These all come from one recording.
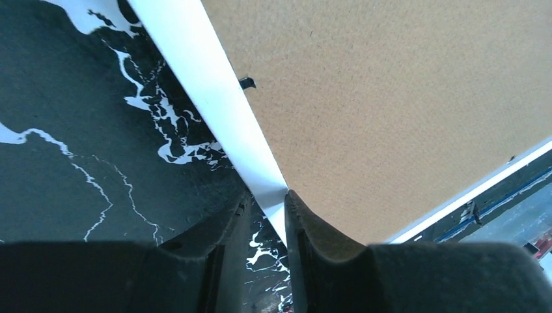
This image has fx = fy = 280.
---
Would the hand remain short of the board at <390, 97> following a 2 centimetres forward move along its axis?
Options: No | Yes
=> Yes
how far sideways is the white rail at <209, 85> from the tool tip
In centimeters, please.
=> Left by 1.9 centimetres
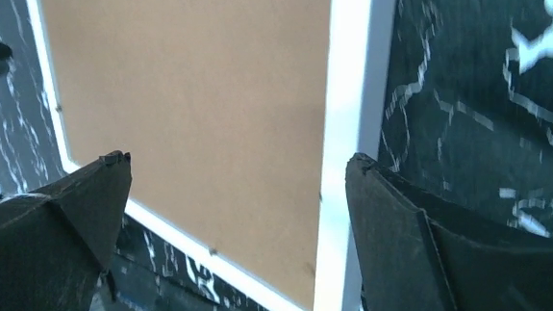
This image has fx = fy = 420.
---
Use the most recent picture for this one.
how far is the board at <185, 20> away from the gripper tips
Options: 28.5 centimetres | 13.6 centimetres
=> 13.6 centimetres
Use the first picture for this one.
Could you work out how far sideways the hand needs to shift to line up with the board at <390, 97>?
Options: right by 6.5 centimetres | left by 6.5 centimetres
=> right by 6.5 centimetres
